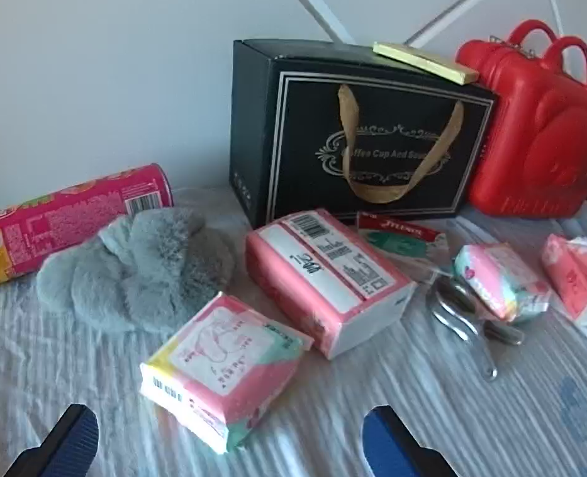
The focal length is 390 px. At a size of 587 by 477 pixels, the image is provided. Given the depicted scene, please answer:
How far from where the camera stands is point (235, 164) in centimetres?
43.1

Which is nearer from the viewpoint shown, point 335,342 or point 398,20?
point 335,342

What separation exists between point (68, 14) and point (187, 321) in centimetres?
32.3

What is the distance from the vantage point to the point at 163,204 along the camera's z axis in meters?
0.35

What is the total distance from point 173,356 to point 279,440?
8.9 cm

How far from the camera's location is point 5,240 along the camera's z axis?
26.7cm

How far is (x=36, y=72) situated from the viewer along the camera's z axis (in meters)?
0.31

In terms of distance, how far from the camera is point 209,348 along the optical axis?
22.7 cm

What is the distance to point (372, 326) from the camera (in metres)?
0.30

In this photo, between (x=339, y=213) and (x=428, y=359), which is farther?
(x=339, y=213)

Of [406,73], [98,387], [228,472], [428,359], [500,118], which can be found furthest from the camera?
[500,118]

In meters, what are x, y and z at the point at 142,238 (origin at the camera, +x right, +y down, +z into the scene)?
(-0.107, -0.002, 0.264)

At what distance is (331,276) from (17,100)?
36.0cm

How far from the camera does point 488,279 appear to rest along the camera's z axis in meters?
0.34

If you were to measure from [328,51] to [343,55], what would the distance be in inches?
0.66

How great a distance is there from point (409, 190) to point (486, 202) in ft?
0.49

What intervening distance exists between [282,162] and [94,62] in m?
0.22

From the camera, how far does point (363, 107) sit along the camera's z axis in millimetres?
343

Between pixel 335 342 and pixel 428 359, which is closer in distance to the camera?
pixel 335 342

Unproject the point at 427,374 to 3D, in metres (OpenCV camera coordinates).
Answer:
(0.111, 0.104, 0.288)

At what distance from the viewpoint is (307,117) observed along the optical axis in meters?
0.34

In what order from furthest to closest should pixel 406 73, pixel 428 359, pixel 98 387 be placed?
pixel 406 73
pixel 428 359
pixel 98 387

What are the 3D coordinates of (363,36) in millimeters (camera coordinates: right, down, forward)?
(94, -253, 434)
